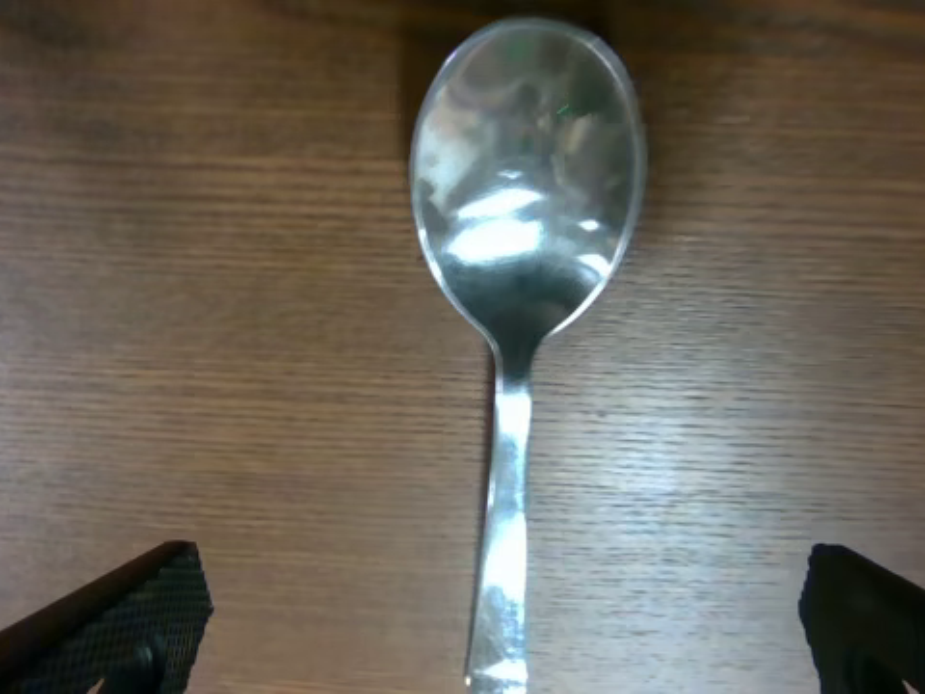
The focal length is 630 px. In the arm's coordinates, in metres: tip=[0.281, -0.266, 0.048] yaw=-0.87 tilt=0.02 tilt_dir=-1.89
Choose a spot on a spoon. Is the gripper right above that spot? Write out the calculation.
Spoon: pixel (527, 160)
Where the gripper would land: (495, 393)
Error right in the image ≈ 0.005 m
Error up in the image ≈ 0.055 m
Image right, in the arm's axes = (cos(yaw), sin(yaw)) = (cos(-0.87), sin(-0.87)) = (0.645, -0.764)
Image up, in the arm's axes = (-sin(yaw), cos(yaw)) = (0.764, 0.645)
Move = error right * image right + error up * image up = 0.005 * (0.645, -0.764) + 0.055 * (0.764, 0.645) = (0.045, 0.032) m
New position = tip + move = (0.281, -0.266) + (0.045, 0.032) = (0.326, -0.234) m
Length of the move = sqrt(0.045^2 + 0.032^2) = 0.055 m
Lined up (within 0.02 m)? 0.055 >= 0.02, so no
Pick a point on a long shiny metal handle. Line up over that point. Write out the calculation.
Long shiny metal handle: pixel (505, 656)
Where the gripper would land: (495, 393)
Error right in the image ≈ 0.002 m
Error up in the image ≈ -0.087 m
Image right, in the arm's axes = (cos(yaw), sin(yaw)) = (cos(-0.87), sin(-0.87)) = (0.645, -0.764)
Image up, in the arm's axes = (-sin(yaw), cos(yaw)) = (0.764, 0.645)
Move = error right * image right + error up * image up = 0.002 * (0.645, -0.764) + (-0.087) * (0.764, 0.645) = (-0.065, -0.058) m
New position = tip + move = (0.281, -0.266) + (-0.065, -0.058) = (0.216, -0.324) m
Length of the move = sqrt((-0.065)^2 + (-0.058)^2) = 0.087 m
Lined up already (within 0.02 m)? 0.087 >= 0.02, so no
